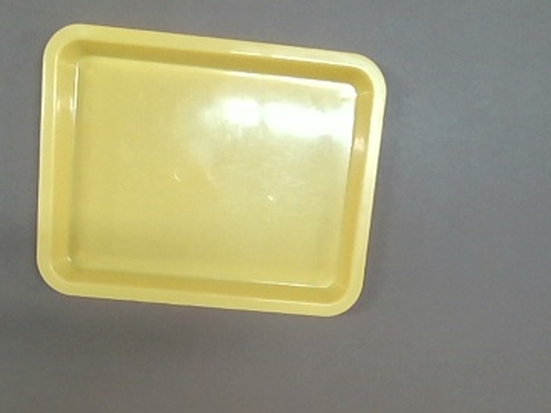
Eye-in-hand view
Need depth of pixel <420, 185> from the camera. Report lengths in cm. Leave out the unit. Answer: 63.2
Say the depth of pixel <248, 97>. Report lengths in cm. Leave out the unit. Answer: 61.9
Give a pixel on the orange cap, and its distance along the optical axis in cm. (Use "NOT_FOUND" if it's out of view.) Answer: NOT_FOUND
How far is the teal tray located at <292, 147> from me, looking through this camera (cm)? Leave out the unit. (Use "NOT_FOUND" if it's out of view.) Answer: NOT_FOUND
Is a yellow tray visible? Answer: Yes.
